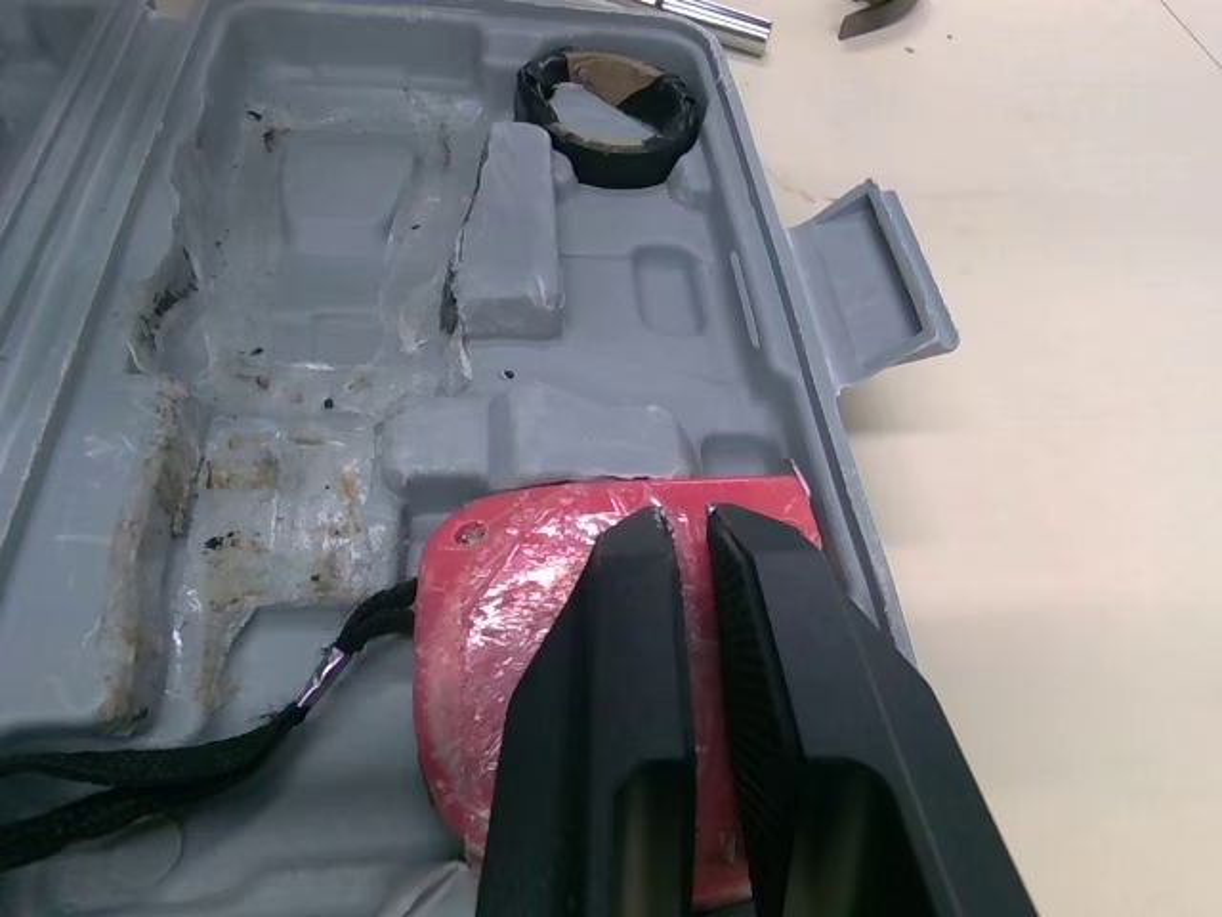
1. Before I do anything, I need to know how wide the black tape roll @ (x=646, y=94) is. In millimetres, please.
44 mm
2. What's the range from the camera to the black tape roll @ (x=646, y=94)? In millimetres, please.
192 mm
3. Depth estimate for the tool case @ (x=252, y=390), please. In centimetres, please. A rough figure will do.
14 cm
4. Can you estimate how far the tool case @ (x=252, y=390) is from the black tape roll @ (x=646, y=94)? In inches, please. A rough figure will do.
5 in
